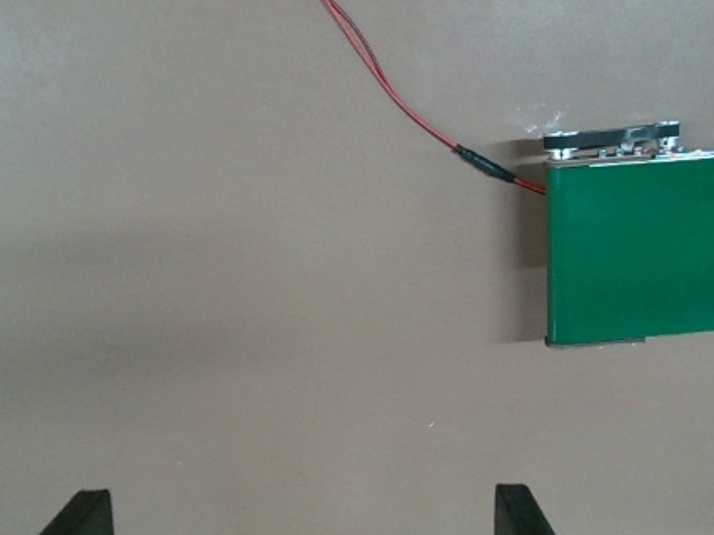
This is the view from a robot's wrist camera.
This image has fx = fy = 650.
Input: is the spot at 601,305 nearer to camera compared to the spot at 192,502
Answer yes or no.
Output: yes
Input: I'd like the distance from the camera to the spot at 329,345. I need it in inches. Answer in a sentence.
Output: The spot at 329,345 has a depth from the camera of 24.1 inches.
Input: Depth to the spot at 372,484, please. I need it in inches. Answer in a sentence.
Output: In this image, the depth of the spot at 372,484 is roughly 25.7 inches.
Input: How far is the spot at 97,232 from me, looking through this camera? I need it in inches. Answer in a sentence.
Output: Looking through the camera, the spot at 97,232 is about 22.7 inches away.
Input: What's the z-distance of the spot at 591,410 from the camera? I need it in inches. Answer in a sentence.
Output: The z-distance from the camera to the spot at 591,410 is 25.3 inches.
